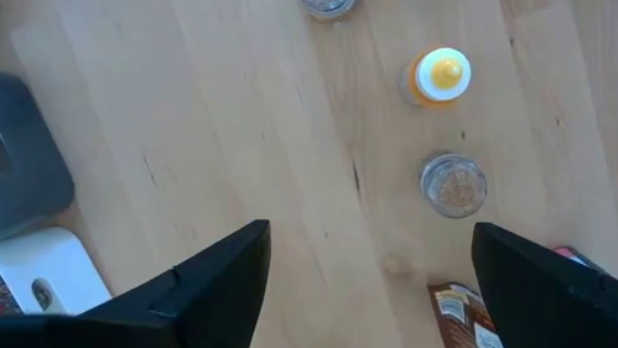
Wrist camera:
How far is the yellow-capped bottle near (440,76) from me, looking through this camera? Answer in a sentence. From the lens, the yellow-capped bottle near (440,76) is about 20.1cm away.
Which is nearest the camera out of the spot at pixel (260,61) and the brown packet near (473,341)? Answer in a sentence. When the spot at pixel (260,61) and the brown packet near (473,341) are compared by distance to the camera, the closer is the brown packet near (473,341).
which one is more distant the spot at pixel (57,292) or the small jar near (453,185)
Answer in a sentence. Checking the spot at pixel (57,292) against the small jar near (453,185), the farther from the camera turns out to be the spot at pixel (57,292).
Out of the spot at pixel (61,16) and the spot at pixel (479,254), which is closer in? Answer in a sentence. Between the spot at pixel (61,16) and the spot at pixel (479,254), the lens is nearest to the spot at pixel (479,254).
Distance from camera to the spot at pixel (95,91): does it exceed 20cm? Yes.
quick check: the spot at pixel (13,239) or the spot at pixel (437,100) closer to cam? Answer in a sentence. Of the two, the spot at pixel (13,239) and the spot at pixel (437,100), the one nearest the camera is the spot at pixel (437,100).
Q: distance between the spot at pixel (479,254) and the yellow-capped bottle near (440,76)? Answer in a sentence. Going straight from the spot at pixel (479,254) to the yellow-capped bottle near (440,76) covers 12.7cm.
